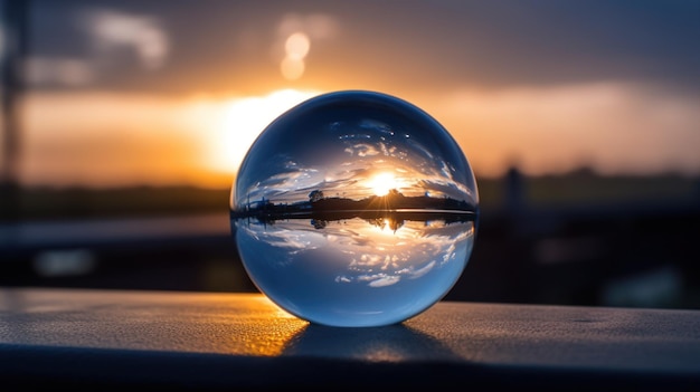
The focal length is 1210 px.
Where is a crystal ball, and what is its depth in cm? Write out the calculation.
Pixel: (353, 209)
Edges: (230, 213), (476, 207)
Apparent span = sqrt((476 - 230)**2 + (213 - 207)**2) = 246 px
Actual span ~ 8.0 cm
Depth = focal length * actual span / apparent span = 1210 * 8.0 / 246 = 39.3 cm
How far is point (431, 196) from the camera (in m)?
0.392
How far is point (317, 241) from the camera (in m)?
0.390
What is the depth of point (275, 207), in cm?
39.2
